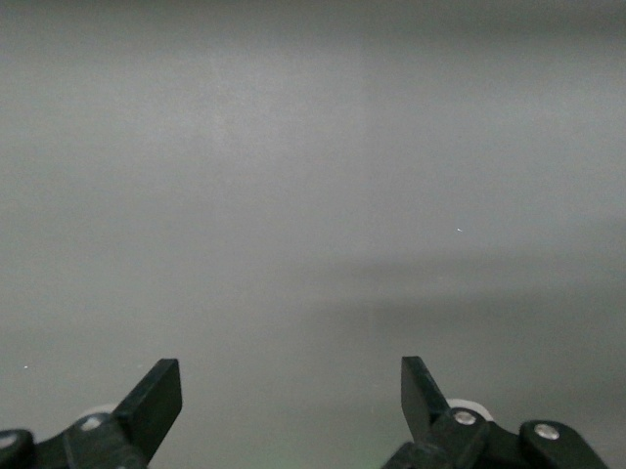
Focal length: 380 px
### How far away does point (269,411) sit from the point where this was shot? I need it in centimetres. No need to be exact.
63 cm

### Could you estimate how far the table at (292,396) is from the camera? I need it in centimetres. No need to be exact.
62 cm

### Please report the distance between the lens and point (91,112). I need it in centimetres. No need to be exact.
55 cm

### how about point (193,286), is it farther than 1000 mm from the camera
no

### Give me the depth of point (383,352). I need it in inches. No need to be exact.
24 in

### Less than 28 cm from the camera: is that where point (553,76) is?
no

